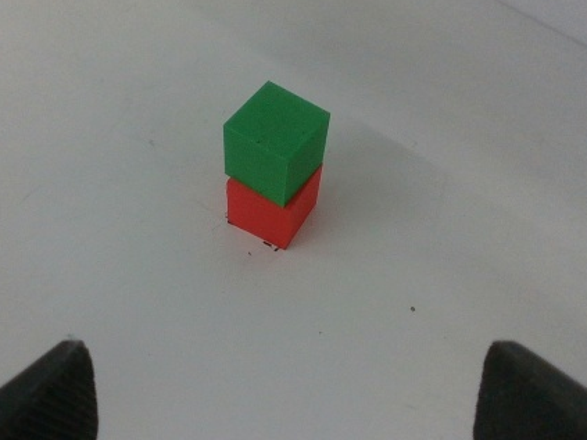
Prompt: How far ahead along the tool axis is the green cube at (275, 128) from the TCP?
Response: Approximately 288 mm.

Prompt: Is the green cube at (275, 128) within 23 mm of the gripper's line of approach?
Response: Yes.

